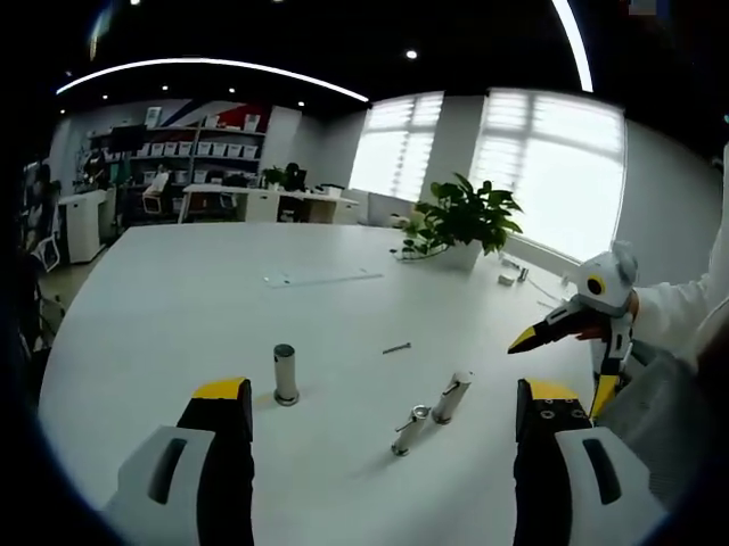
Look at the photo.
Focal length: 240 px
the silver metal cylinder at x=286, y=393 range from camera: 0.201 m.
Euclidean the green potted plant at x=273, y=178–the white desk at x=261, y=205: 0.634 m.
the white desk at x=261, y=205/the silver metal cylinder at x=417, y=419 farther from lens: The white desk.
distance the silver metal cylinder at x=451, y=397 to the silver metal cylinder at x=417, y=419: 0.068 m.
